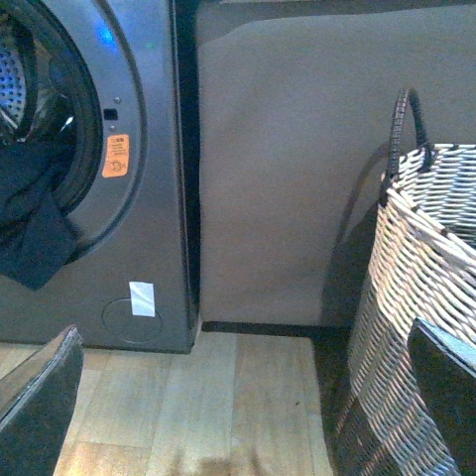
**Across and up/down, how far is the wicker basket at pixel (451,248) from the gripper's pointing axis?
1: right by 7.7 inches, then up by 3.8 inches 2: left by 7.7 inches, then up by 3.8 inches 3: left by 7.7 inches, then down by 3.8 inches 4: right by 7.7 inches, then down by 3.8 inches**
4

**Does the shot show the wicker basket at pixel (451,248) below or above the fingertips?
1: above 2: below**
1

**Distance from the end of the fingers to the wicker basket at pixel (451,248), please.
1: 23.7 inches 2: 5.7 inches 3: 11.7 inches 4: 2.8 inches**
3

